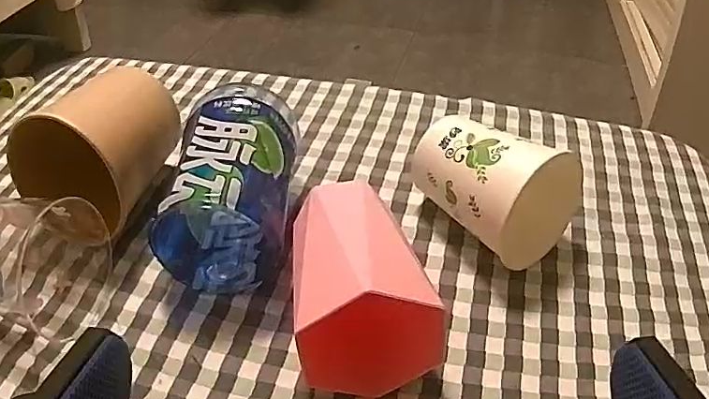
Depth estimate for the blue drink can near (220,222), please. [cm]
26.3
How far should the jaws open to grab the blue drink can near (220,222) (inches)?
2.3
